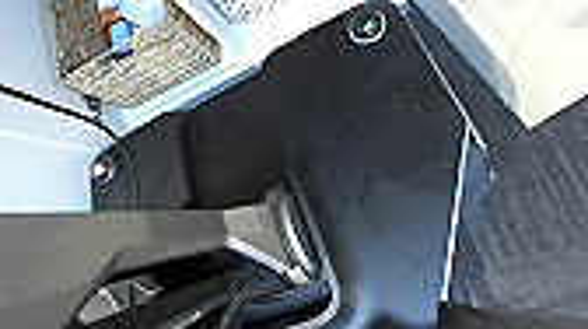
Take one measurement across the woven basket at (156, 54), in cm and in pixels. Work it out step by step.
Actual size ≈ 37.1 cm
Edges: (57, 54), (218, 54)
Size in pixels = 218 - 57 = 161 px
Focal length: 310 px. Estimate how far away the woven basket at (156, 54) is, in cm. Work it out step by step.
Depth = focal length × actual size / size in pixels = 310 × 37.1 / 161 = 71.4 cm
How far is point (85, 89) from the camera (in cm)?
70.1
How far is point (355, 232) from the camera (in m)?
0.40
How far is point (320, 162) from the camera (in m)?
0.44
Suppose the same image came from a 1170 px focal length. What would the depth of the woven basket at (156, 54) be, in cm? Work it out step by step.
Depth = focal length × actual size / size in pixels = 1170 × 37.1 / 161 = 269.6 cm
